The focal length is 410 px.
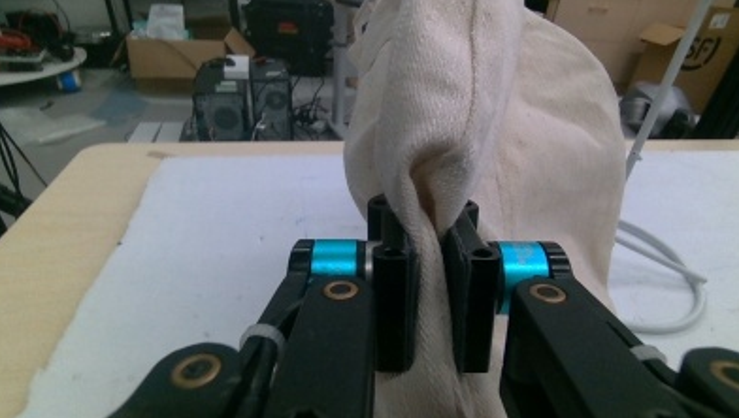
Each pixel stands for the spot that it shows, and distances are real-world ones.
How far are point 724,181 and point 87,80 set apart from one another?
2929 mm

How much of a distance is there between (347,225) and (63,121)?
85.94 inches

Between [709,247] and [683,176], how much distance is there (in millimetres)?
146

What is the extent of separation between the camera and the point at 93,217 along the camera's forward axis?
0.342m

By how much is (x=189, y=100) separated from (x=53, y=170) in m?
0.826

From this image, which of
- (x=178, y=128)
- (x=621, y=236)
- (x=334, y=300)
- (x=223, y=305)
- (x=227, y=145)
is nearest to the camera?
(x=334, y=300)

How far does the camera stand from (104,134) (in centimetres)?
184.7

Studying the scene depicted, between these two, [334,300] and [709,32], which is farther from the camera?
[709,32]

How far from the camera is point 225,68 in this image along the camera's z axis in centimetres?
152.2

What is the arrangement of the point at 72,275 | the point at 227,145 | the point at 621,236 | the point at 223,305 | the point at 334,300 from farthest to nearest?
the point at 227,145 → the point at 621,236 → the point at 72,275 → the point at 223,305 → the point at 334,300

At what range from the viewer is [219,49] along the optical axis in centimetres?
220.7

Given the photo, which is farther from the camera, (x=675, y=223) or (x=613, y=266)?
(x=675, y=223)

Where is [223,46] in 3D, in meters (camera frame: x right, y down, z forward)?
(-0.785, -0.878, 2.208)

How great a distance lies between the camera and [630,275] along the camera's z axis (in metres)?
0.302

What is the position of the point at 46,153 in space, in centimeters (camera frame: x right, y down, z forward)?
(-131.3, -22.6, 168.0)

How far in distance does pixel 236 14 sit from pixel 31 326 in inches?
109.85

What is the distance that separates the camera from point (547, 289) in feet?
0.235

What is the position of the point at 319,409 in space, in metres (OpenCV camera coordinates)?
(-0.006, 0.023, 0.047)

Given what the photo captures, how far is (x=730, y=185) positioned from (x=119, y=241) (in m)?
0.608

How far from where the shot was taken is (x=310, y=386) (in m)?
0.051

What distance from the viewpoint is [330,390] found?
5.0 centimetres

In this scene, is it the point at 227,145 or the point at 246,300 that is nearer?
the point at 246,300

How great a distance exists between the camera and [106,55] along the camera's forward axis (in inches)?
100.76
